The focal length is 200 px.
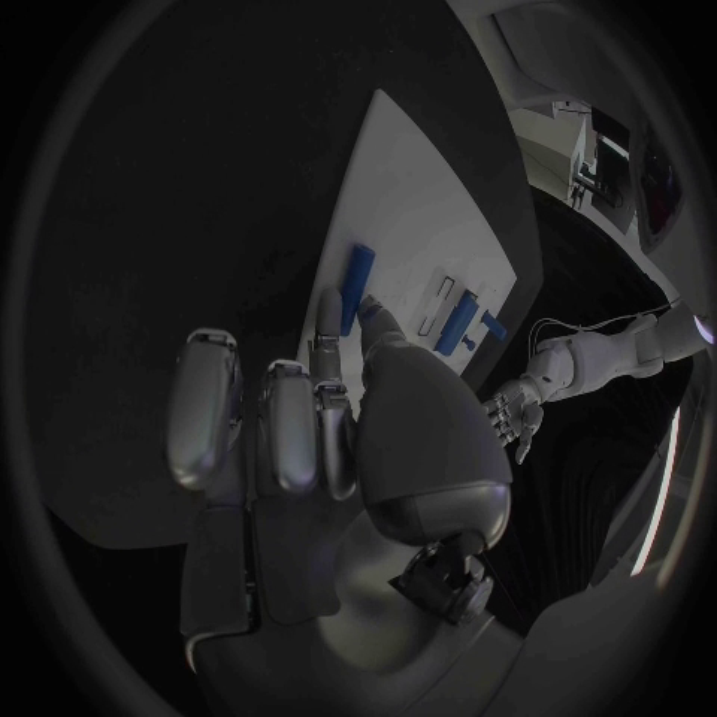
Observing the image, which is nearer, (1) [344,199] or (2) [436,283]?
(1) [344,199]

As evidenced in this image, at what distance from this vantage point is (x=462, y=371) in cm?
38.5

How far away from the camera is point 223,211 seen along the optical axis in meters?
0.081

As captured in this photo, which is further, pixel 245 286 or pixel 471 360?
pixel 471 360

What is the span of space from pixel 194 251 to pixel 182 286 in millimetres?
18

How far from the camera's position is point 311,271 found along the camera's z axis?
0.407ft

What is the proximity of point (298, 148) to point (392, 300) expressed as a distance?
120 mm

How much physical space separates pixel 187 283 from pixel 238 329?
0.135 feet

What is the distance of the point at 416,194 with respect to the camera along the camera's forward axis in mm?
125

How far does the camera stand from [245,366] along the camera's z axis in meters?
0.136

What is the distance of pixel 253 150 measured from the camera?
72 mm

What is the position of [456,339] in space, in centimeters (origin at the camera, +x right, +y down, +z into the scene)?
(12.7, -1.7, 22.9)

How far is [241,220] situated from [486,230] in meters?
0.245

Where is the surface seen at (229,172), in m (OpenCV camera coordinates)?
(-0.062, -0.074, 0.073)

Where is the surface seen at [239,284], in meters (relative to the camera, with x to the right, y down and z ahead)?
(-0.068, -0.035, 0.106)

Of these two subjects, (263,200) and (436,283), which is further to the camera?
(436,283)

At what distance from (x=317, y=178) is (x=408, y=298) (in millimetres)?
117

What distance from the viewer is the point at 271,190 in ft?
0.289

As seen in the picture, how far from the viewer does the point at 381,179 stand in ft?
0.356

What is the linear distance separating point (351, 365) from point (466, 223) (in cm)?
16.3

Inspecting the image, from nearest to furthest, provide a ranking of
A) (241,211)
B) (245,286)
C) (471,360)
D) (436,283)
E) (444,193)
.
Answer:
1. (241,211)
2. (245,286)
3. (444,193)
4. (436,283)
5. (471,360)

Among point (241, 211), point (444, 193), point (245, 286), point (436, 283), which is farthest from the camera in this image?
point (436, 283)

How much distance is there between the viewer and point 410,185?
0.119 metres
